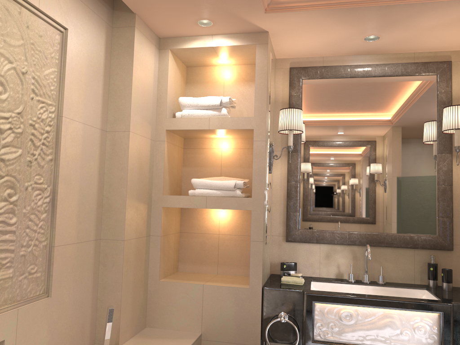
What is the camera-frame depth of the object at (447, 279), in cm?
258.4
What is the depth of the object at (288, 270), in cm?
285.3
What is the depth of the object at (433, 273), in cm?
266.8
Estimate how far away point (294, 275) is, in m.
2.736
